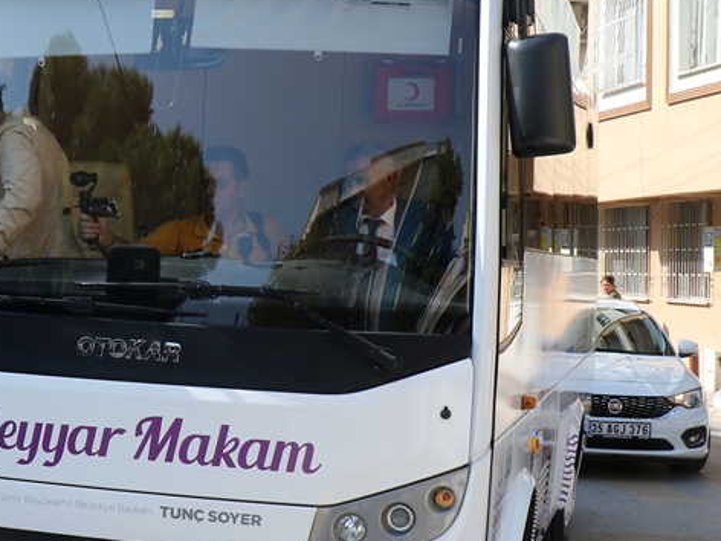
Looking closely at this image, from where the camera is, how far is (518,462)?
6.02m

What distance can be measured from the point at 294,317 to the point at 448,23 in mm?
1198

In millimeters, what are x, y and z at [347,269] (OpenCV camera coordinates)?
(-47, -2, 4943)

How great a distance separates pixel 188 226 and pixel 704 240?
70.6ft

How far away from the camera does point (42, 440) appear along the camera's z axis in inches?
192

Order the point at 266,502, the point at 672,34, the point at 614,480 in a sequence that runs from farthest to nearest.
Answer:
the point at 672,34, the point at 614,480, the point at 266,502

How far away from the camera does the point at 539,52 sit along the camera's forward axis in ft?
16.4

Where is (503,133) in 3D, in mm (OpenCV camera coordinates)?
(496, -481, 5235)

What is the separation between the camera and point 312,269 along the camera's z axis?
16.2ft

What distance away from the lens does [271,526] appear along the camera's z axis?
15.6 feet

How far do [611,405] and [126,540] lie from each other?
967 cm

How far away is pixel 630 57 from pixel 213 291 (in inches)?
910

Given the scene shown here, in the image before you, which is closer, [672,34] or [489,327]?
[489,327]

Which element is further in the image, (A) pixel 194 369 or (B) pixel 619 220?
(B) pixel 619 220

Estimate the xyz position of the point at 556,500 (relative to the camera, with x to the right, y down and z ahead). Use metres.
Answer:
(1.16, 1.38, 8.82)

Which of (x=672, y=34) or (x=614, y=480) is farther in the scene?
(x=672, y=34)

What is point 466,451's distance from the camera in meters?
4.87

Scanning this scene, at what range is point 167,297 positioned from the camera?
16.1ft

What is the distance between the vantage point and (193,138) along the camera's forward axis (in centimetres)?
507

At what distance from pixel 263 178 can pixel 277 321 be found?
52 cm

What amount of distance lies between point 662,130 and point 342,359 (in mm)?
21550

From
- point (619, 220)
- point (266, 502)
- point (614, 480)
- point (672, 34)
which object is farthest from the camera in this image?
point (619, 220)

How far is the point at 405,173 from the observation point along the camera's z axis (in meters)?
5.06
